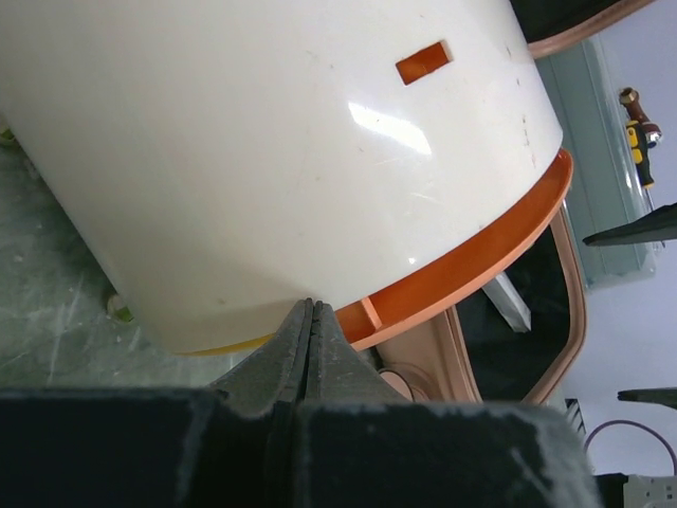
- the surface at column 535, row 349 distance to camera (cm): 63.7
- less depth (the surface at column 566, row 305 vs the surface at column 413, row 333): surface at column 413, row 333
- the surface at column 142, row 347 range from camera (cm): 30.0
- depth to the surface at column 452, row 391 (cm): 39.3
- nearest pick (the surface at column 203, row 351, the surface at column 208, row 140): surface at column 208, row 140
